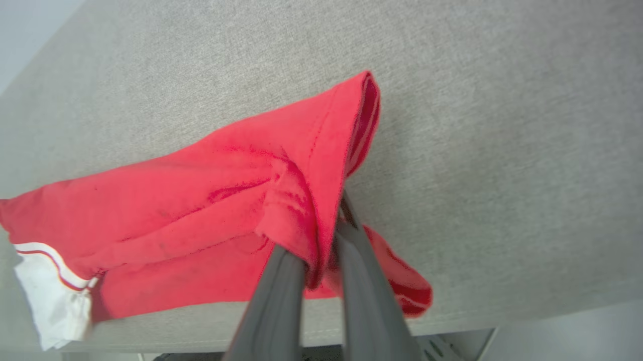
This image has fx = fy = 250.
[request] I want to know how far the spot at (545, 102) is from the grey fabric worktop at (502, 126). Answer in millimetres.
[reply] 24
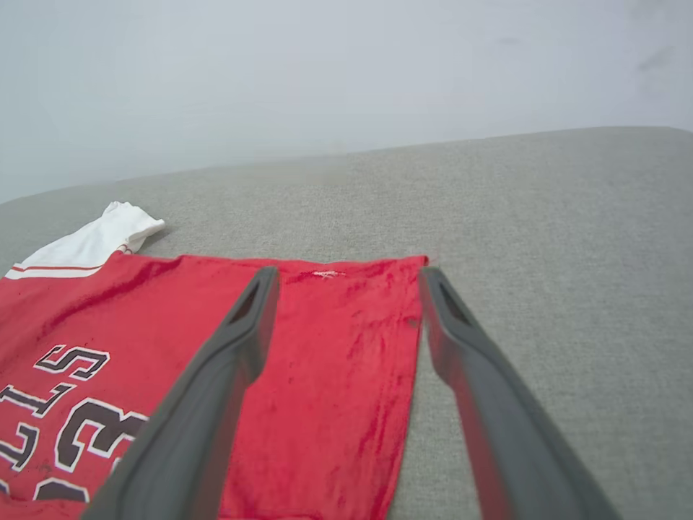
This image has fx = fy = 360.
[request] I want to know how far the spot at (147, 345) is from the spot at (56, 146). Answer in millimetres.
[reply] 695
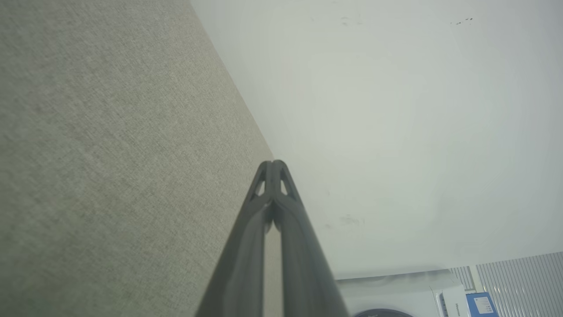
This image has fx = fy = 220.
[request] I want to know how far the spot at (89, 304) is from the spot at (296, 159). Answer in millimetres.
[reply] 637
